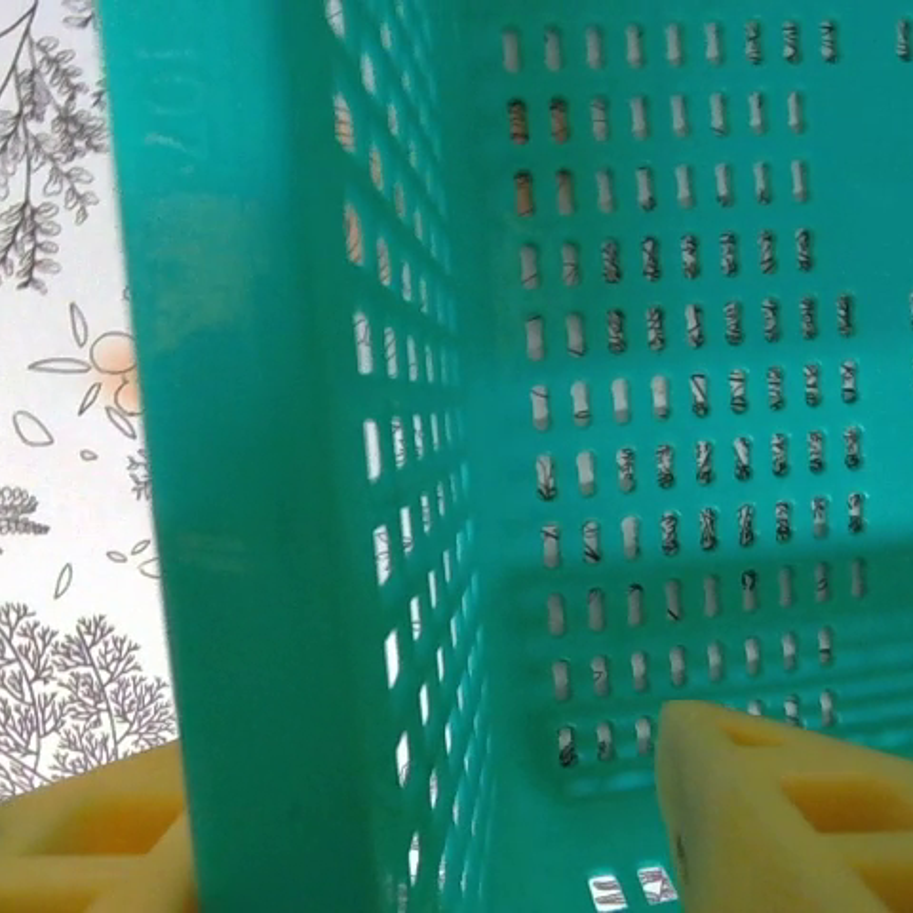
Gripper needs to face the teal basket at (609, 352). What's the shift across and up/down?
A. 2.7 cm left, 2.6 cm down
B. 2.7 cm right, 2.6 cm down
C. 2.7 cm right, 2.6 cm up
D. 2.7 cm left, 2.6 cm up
C.
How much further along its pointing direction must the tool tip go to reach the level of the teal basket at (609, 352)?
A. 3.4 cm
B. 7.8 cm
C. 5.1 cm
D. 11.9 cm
B.
